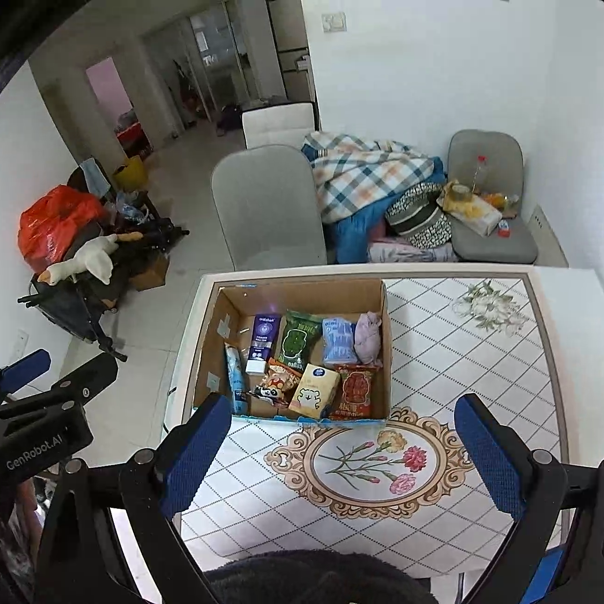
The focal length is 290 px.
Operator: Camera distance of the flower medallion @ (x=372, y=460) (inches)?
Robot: Close to 18.2 inches.
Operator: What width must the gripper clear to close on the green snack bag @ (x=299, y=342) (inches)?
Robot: Maybe 2.7 inches.
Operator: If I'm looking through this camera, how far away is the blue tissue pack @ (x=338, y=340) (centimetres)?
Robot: It's roughly 53.0 centimetres from the lens.
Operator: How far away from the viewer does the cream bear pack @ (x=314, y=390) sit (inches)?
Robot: I'd estimate 19.1 inches.
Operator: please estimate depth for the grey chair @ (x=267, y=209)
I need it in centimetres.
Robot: That's 97.2 centimetres.
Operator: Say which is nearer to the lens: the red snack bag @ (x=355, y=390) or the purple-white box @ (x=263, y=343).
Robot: Looks like the red snack bag.
